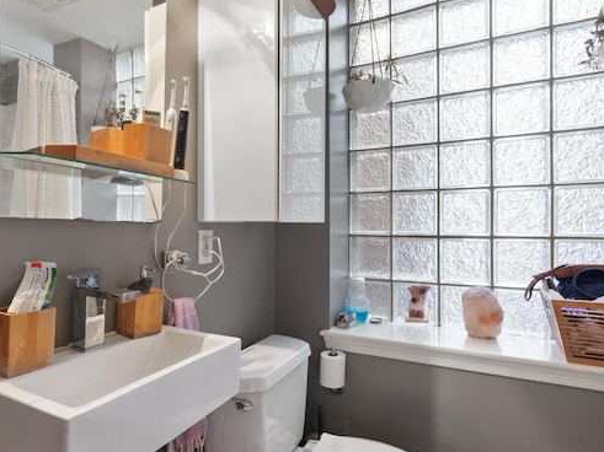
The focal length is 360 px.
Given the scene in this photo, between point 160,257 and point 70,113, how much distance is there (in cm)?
44

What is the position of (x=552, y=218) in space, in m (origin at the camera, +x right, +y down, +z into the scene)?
(0.94, -0.03, 1.36)

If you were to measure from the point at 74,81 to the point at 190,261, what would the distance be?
0.58 m

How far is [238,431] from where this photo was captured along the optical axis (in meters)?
1.08

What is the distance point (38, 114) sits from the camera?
2.56ft

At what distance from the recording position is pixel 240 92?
1.13 metres

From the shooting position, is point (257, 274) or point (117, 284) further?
point (257, 274)

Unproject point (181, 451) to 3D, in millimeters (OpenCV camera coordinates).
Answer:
(-354, 661, 1016)

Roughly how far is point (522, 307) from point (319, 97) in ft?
3.70

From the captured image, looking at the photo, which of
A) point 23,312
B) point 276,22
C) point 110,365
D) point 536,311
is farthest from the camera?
point 536,311

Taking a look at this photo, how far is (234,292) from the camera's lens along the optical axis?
4.41 feet

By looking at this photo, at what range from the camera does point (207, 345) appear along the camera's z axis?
90cm

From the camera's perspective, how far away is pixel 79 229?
0.86m

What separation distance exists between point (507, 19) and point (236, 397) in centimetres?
173

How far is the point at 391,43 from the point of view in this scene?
5.41 feet

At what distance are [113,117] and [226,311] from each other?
2.44 feet

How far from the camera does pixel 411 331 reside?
4.76 feet

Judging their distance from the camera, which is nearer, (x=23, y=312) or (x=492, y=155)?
(x=23, y=312)

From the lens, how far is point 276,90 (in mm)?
1092

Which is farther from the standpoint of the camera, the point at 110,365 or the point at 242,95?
the point at 242,95

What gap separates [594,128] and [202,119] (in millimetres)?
1385

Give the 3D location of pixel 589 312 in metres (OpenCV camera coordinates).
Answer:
(0.84, 0.25, 1.05)

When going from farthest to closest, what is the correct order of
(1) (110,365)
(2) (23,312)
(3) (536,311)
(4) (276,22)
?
(3) (536,311), (4) (276,22), (1) (110,365), (2) (23,312)
